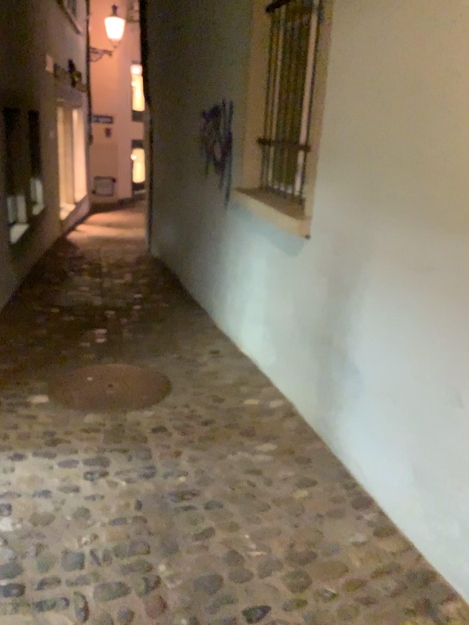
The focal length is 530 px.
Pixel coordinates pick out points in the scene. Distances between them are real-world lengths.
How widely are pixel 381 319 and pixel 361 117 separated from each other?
2.73 ft

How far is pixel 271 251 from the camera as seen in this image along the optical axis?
335 centimetres

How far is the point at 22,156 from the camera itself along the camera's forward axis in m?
4.73

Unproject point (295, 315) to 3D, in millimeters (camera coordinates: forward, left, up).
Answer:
(2945, -345, -52)

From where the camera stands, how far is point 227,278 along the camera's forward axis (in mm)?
4227

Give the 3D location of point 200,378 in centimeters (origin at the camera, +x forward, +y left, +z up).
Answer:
(328, 21, -45)

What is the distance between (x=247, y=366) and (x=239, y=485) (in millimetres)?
1341

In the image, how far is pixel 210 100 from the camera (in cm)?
458

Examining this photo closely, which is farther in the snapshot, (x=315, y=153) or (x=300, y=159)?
(x=300, y=159)

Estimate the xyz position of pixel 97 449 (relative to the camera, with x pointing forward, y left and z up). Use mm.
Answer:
(2432, 624, -660)

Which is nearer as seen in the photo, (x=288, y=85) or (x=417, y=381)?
(x=417, y=381)

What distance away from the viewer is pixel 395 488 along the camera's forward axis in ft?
6.45

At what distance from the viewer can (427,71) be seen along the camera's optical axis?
1729mm

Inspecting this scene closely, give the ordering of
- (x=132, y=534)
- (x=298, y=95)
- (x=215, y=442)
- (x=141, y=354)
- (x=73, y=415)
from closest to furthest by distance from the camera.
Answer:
(x=132, y=534), (x=215, y=442), (x=73, y=415), (x=298, y=95), (x=141, y=354)

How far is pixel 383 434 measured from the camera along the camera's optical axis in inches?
81.0

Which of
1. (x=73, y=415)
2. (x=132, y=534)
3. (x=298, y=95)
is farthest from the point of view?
(x=298, y=95)

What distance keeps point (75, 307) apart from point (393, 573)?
3.50 m

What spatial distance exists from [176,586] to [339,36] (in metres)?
2.26

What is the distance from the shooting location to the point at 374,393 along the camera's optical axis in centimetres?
213

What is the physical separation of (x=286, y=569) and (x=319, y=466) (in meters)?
0.62

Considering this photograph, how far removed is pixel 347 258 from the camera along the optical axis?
2.33m

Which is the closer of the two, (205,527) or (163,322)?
(205,527)

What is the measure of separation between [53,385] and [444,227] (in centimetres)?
233
